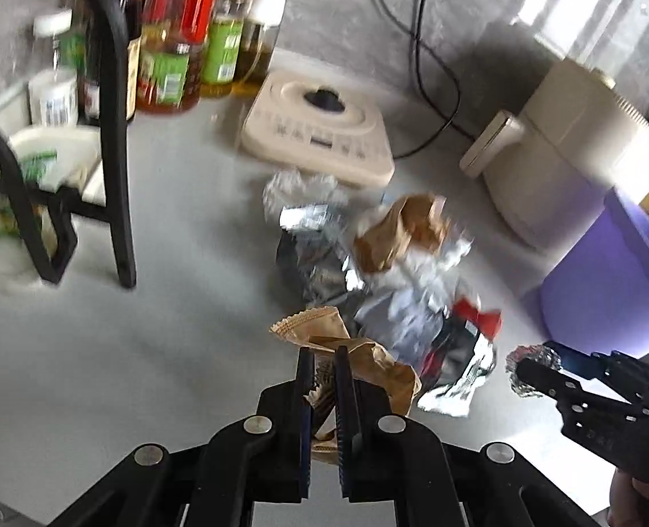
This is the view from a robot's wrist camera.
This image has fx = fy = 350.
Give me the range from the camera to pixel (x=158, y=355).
19.7cm.
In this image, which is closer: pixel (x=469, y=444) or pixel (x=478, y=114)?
Pixel (x=469, y=444).
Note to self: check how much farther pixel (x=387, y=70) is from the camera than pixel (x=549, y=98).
10.7cm.
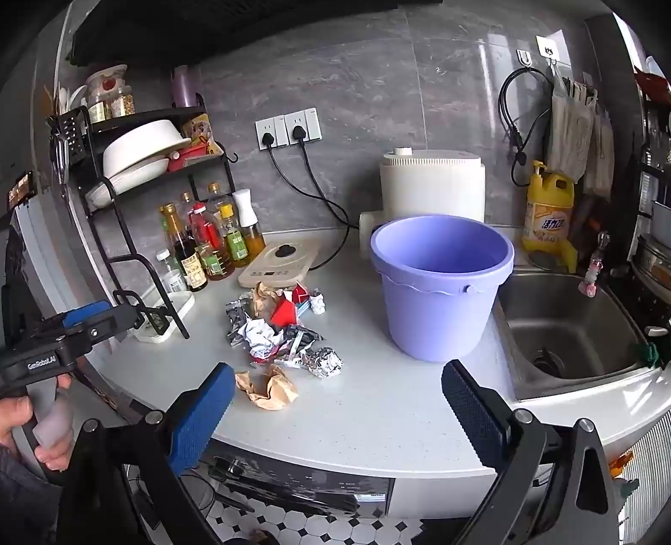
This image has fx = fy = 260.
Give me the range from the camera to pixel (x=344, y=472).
24.7cm.
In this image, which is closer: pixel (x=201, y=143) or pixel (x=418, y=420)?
Pixel (x=418, y=420).
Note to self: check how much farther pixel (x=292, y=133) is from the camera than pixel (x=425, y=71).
13.9cm.
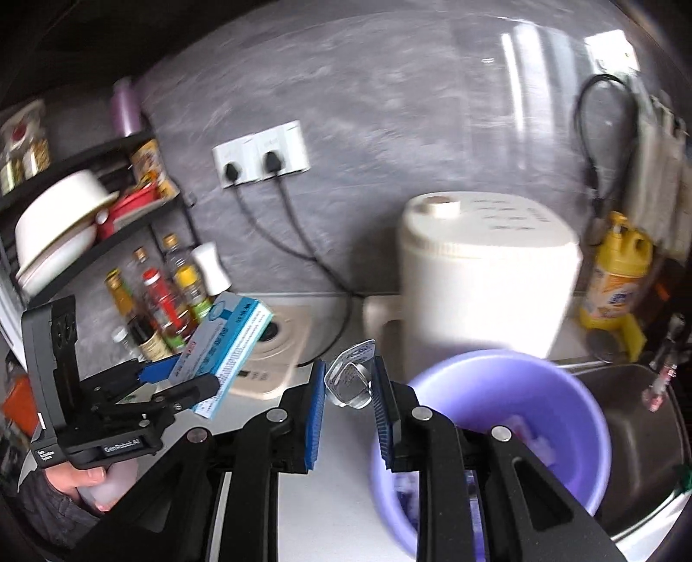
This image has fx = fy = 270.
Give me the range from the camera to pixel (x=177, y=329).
46.2cm.
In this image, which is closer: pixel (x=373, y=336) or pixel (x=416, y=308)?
Pixel (x=416, y=308).
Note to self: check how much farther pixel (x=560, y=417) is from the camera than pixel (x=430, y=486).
12.1cm.
